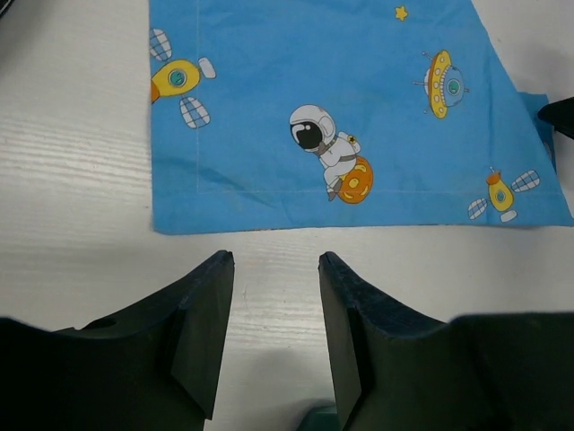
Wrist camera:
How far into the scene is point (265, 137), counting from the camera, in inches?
9.9 inches
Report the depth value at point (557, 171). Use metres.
0.378 metres
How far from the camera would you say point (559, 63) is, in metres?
0.377 metres
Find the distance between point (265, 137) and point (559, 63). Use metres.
0.353 metres
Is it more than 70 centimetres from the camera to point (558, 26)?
no
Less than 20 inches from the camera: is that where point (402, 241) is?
yes
